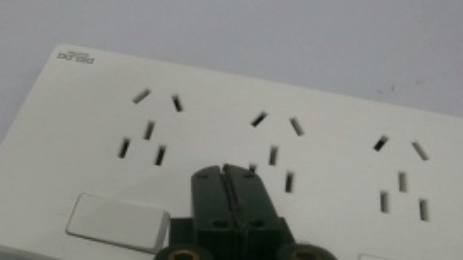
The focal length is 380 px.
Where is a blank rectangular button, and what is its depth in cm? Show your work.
Location: (121, 224)
Edge pixels: (114, 243), (122, 202)
Span in the image = √((122 - 114)² + (243 - 202)²) = 42 px
True span ≈ 1.3 cm
Depth = focal length · true span / span in the image = 380 · 1.3 / 42 = 11.8 cm
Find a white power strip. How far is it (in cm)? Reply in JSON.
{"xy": [408, 188], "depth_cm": 12.4}
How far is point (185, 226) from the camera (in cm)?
9.1
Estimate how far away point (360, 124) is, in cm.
13.6
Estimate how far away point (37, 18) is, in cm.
19.4
